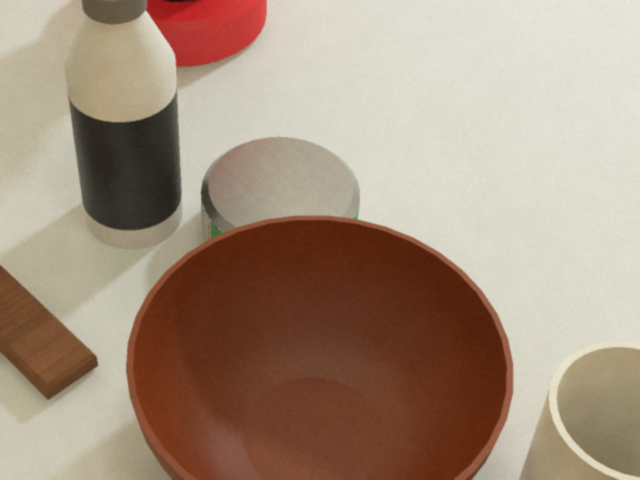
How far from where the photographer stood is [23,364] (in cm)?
56.3

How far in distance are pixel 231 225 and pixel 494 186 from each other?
169 millimetres

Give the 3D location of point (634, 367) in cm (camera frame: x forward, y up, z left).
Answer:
(49.5, -5.4, -13.3)

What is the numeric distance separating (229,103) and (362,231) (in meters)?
0.190

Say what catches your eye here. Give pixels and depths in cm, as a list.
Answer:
- bowl (318, 358): 58.1 cm

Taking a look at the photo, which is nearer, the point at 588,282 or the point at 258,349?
the point at 258,349

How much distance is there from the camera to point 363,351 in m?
0.579

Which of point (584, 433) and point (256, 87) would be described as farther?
point (256, 87)

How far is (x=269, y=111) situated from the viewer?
2.345 feet

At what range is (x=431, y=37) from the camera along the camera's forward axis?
2.538 feet

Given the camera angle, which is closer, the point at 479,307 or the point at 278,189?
the point at 479,307

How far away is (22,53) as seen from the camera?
0.740 meters

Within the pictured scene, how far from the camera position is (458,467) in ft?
1.678

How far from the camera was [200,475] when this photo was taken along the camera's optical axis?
51.7 centimetres

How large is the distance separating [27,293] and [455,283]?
0.216 metres

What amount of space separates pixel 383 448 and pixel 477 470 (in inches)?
3.09

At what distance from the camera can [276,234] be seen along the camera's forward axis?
56.4cm

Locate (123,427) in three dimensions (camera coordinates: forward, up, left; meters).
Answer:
(0.555, -0.089, 0.093)
